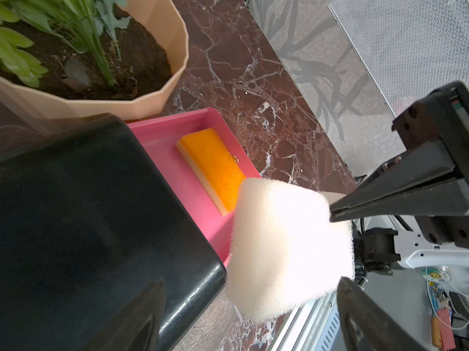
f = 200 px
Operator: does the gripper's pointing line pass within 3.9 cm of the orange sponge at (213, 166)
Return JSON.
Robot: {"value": false}
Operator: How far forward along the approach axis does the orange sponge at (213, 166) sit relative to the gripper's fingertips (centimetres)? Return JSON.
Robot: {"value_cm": 19.6}
